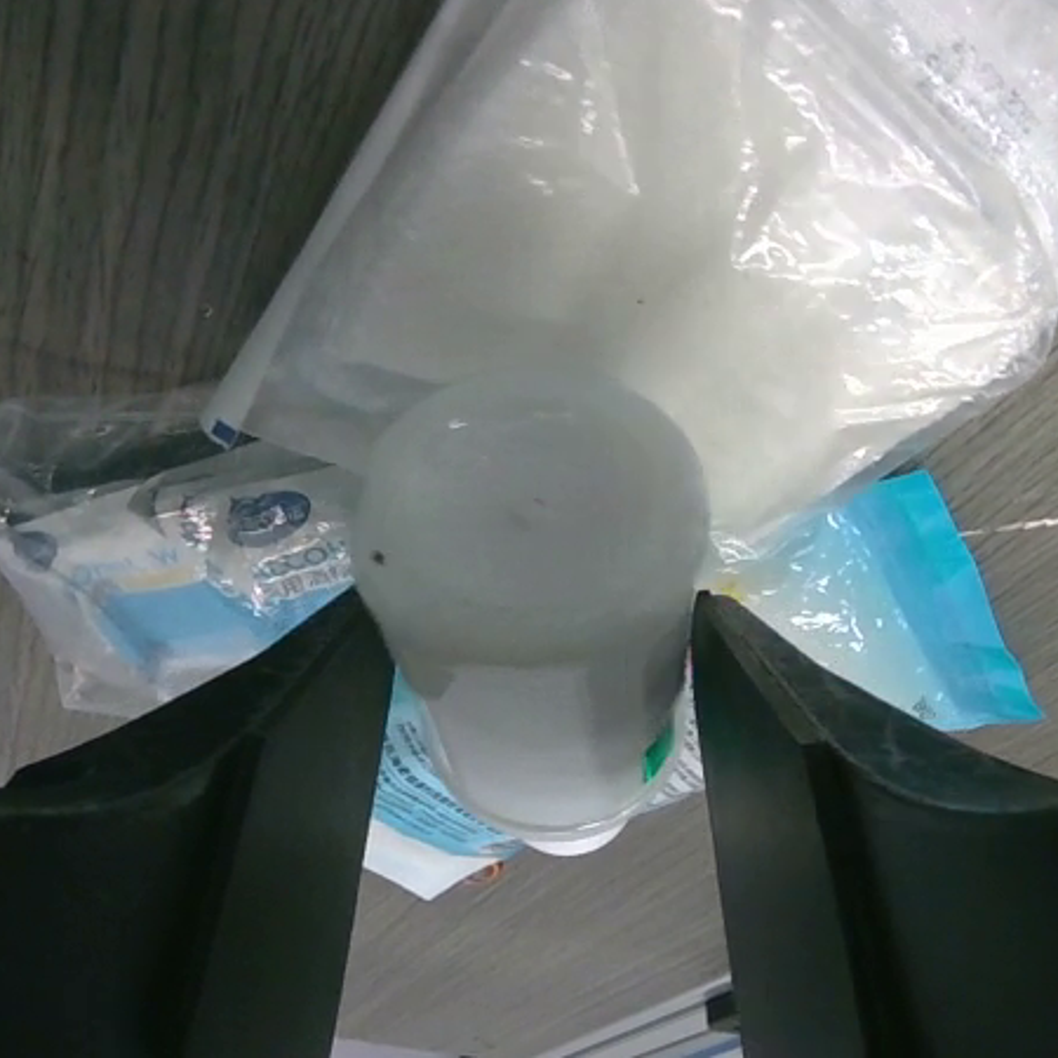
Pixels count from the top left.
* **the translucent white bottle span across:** 1.8 inches
